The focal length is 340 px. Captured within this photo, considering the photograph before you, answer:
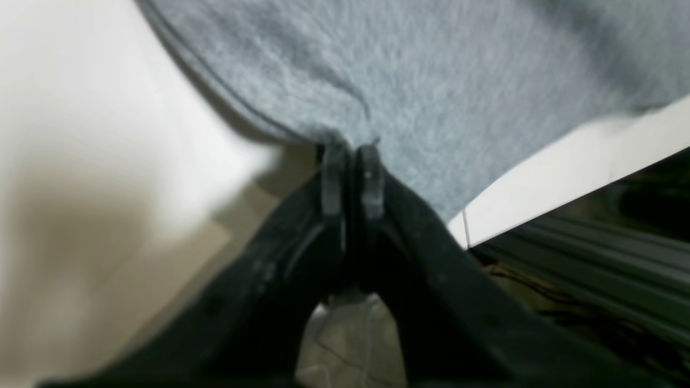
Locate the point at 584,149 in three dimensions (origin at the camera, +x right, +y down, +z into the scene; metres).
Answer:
(0.150, -0.028, 0.207)

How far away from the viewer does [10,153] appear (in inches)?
4.86

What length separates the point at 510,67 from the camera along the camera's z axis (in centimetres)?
16.6

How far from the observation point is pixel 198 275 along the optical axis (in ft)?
0.497

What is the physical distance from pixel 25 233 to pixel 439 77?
0.178 metres

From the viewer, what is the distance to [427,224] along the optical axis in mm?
82

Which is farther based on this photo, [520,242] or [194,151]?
[520,242]

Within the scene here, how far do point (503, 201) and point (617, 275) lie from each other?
18.9cm

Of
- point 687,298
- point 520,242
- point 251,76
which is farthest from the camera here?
point 520,242

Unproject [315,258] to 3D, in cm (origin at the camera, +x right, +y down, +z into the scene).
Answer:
(-0.7, 1.6, 8.5)

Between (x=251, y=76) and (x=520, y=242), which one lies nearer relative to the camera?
(x=251, y=76)

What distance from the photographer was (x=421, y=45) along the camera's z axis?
148 mm

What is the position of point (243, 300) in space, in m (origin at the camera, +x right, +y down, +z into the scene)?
(-0.019, 0.020, 0.064)

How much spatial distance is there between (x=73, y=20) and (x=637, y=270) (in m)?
0.399

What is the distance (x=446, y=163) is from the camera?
0.163m

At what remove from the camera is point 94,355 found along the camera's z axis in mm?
145

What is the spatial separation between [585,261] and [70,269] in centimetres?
38.4

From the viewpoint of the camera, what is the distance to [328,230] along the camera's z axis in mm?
87

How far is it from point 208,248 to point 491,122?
0.483 feet

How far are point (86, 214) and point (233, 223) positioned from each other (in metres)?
0.054

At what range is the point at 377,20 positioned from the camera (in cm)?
13.9

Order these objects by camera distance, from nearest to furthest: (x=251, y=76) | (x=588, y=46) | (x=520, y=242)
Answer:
(x=251, y=76) → (x=588, y=46) → (x=520, y=242)

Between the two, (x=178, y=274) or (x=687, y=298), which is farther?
(x=687, y=298)
